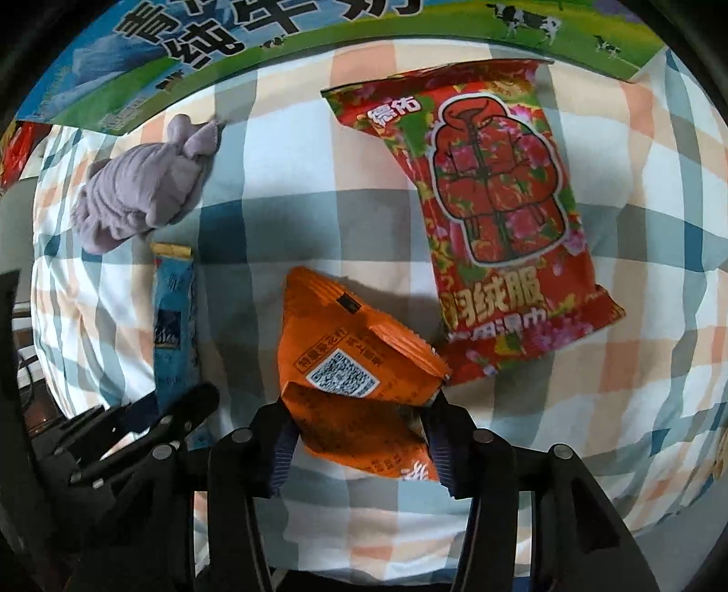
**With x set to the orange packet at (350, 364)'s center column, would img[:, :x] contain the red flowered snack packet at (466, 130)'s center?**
no

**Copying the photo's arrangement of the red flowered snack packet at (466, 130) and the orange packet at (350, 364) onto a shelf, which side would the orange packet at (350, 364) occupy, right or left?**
left

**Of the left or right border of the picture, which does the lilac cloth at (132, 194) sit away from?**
right

